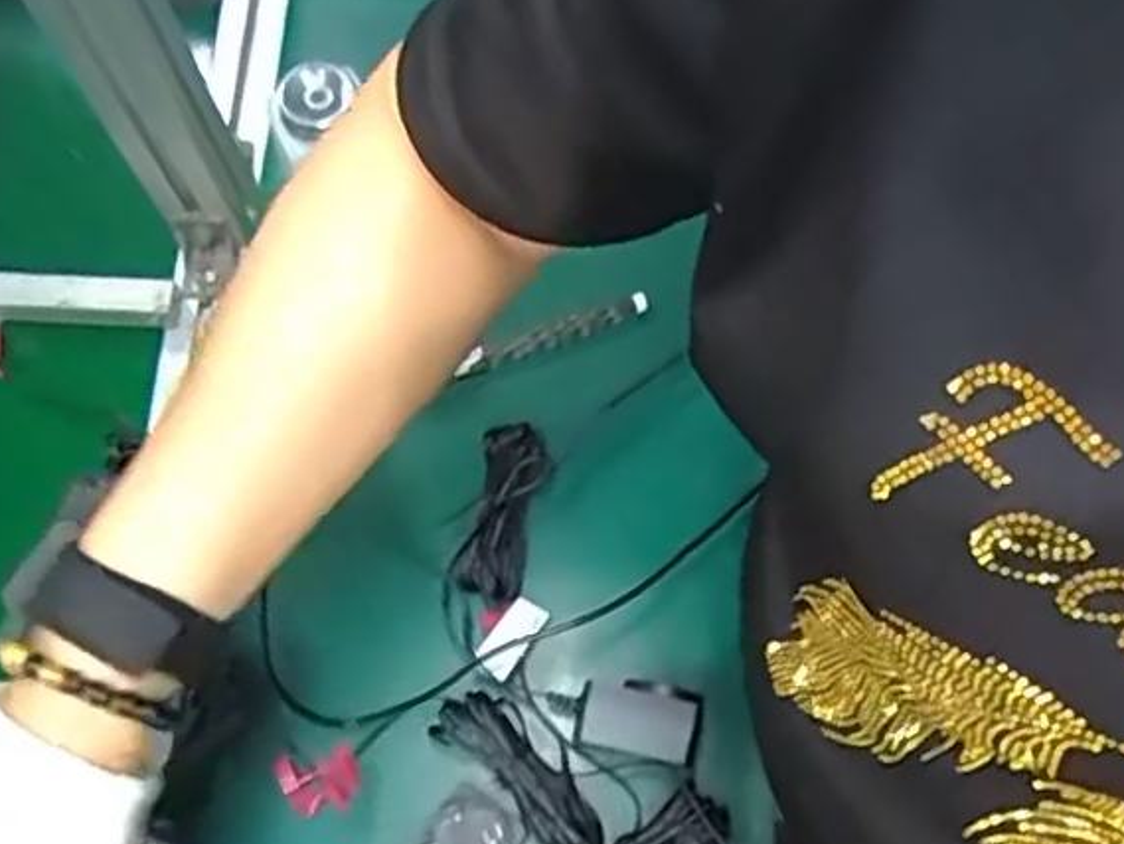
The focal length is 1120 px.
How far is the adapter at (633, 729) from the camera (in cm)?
54.2
